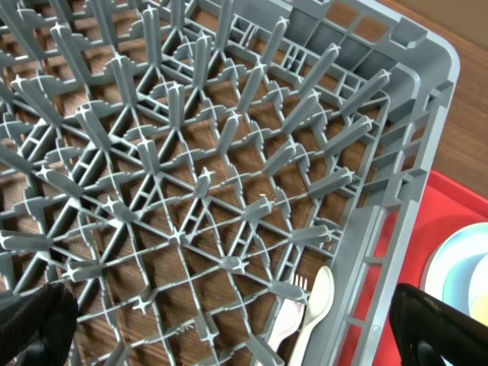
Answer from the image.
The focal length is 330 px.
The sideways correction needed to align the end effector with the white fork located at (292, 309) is 2.2 in to the right.
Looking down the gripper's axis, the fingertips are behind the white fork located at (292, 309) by 6.1 in.
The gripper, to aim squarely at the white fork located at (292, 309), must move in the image down.
